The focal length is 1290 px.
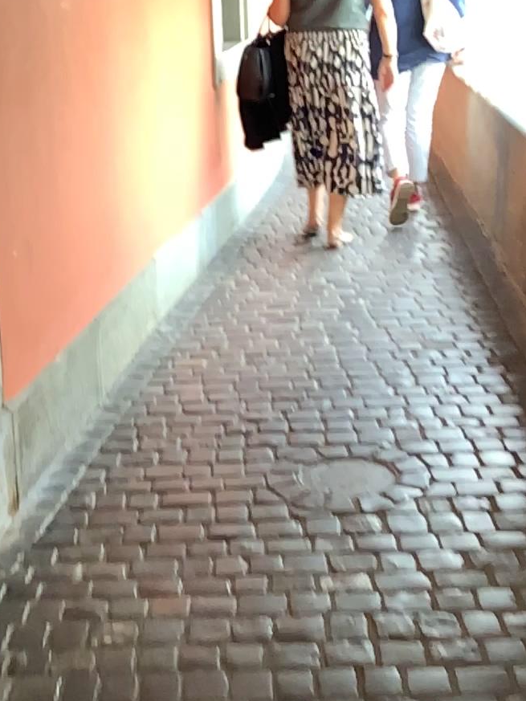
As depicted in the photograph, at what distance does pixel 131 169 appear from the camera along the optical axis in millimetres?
4409

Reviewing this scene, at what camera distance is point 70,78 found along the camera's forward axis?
12.1 ft

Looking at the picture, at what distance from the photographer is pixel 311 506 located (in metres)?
3.34

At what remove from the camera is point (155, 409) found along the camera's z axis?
402cm

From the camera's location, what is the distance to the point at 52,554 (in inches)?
124

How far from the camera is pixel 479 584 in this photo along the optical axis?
115 inches

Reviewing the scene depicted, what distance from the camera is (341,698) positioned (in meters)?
2.53

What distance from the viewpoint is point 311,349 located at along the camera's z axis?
4.51 m
